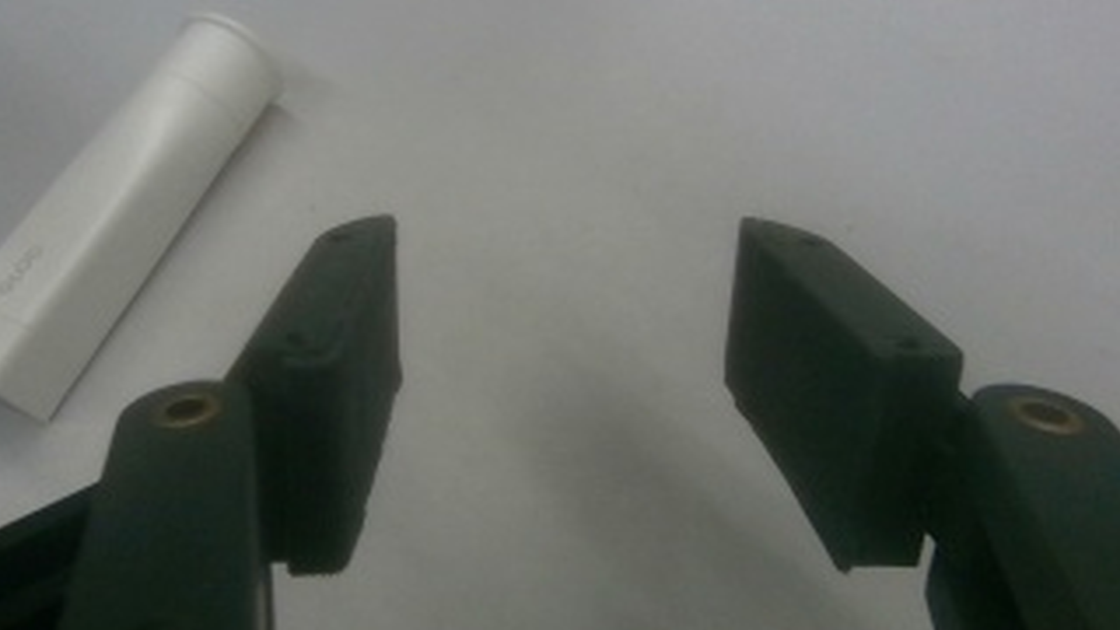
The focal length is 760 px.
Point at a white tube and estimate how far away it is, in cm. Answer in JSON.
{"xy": [15, 337], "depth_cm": 13.1}
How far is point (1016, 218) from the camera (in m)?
0.150
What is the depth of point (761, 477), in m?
0.126
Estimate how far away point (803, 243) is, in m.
0.091
